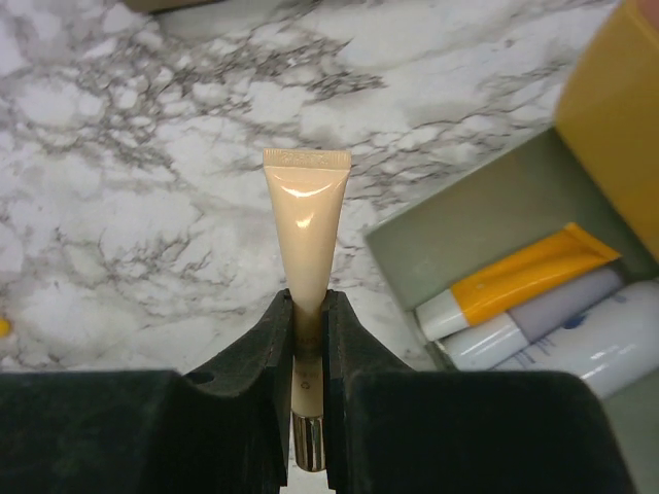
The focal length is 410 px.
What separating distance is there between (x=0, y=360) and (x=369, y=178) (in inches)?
15.20

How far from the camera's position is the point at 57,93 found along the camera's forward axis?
0.42 m

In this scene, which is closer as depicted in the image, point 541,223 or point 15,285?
point 541,223

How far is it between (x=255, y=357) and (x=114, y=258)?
0.34 meters

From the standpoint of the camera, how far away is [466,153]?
1.039ft

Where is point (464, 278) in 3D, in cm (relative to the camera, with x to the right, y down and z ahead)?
(8.8, 1.9, 27.0)

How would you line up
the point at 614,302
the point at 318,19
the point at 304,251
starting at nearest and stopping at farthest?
1. the point at 304,251
2. the point at 614,302
3. the point at 318,19

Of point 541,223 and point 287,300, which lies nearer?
point 287,300

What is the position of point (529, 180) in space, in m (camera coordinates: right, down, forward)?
(0.119, -0.042, 0.242)

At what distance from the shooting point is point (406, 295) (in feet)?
0.91

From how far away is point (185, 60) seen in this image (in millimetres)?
393

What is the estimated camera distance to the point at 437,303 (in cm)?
26.1

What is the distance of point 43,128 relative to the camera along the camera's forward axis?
0.42m

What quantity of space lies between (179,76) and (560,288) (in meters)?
0.38

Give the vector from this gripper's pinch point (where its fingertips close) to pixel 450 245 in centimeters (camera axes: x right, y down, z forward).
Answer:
(8.3, -2.2, 11.4)

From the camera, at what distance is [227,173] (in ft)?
1.18

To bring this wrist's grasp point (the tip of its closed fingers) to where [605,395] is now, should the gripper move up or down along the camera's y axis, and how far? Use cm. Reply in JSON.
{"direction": "down", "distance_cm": 6.3}

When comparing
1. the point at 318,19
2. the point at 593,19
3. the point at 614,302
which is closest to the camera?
the point at 614,302

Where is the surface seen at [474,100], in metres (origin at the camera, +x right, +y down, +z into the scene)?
(0.114, -0.120, 0.323)

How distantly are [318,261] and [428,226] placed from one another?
13.6cm

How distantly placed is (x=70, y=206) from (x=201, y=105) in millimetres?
164

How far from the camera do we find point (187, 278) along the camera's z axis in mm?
351

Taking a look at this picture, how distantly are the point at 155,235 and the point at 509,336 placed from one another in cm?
30.2

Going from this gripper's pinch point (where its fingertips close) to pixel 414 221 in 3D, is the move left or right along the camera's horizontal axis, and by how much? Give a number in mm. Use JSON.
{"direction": "right", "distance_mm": 54}

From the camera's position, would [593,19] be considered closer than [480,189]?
No

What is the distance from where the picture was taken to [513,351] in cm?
24.6

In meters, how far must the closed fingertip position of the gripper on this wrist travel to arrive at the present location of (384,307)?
0.17
